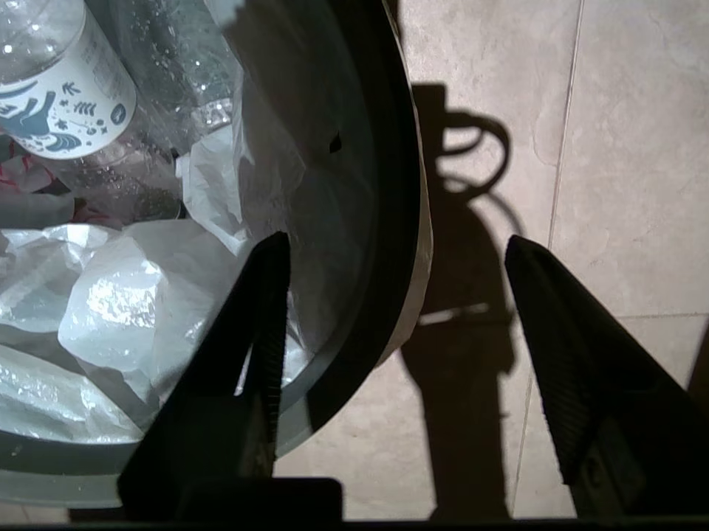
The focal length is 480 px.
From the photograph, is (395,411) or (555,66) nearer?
(555,66)

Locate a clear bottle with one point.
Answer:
(37,74)

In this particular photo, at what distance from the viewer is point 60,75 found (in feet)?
0.649

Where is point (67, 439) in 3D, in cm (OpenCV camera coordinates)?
(-12.5, 7.6, 20.6)

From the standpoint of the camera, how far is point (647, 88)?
1.267 ft

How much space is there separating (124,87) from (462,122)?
27.0 cm

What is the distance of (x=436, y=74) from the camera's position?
0.386 m

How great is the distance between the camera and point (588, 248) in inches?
17.66

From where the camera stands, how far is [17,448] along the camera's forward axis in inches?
7.90

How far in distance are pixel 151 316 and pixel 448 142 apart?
0.969 ft

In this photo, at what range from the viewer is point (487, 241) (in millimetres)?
449

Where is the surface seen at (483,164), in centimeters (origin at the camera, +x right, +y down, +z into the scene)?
(11.4, -9.0, 41.7)

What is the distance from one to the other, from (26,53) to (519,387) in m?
0.500

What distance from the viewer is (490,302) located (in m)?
0.474

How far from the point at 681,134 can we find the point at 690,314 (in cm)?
19.2

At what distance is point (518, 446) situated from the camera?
54.8 cm

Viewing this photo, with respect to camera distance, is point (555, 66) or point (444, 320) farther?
point (444, 320)

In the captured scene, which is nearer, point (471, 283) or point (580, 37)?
point (580, 37)
